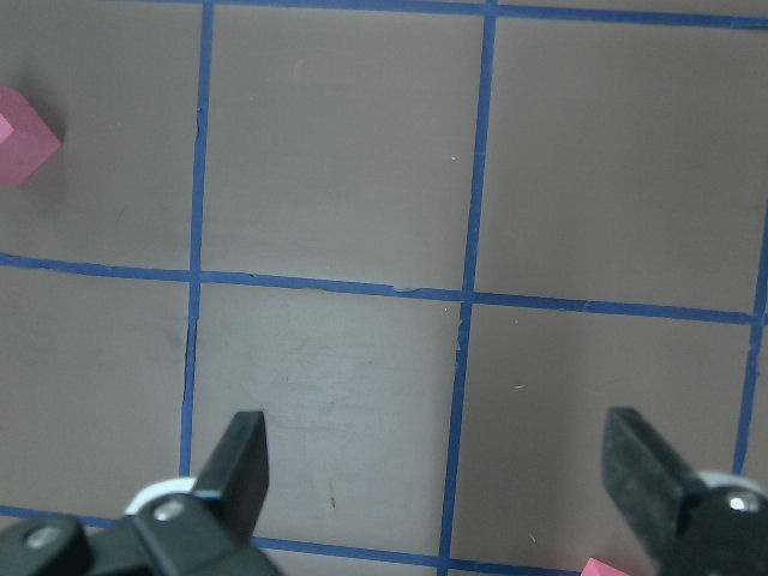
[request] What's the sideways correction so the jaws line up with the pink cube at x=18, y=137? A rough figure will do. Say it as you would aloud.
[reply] left by thirty-two centimetres
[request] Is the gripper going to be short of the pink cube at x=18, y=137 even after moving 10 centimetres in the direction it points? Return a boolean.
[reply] true
